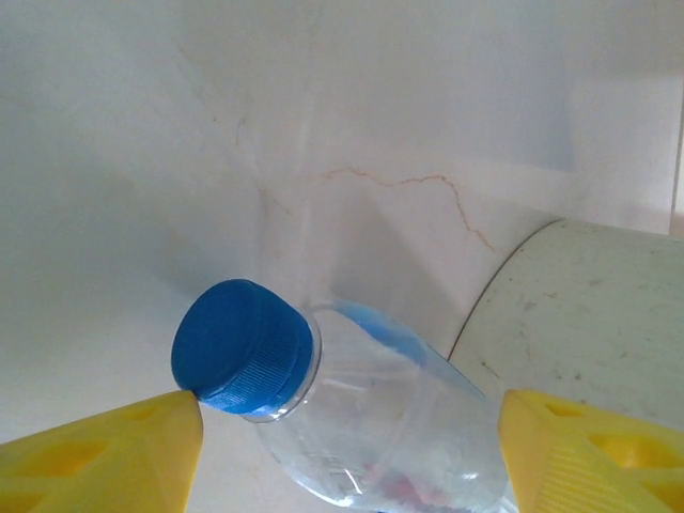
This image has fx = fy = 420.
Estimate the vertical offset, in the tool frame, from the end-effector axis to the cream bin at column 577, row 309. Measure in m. 0.035 down
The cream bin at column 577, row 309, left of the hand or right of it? right
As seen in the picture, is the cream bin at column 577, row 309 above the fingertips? yes
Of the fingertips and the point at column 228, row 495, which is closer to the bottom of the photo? the point at column 228, row 495
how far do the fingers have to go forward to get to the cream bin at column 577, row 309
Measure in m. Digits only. 0.097
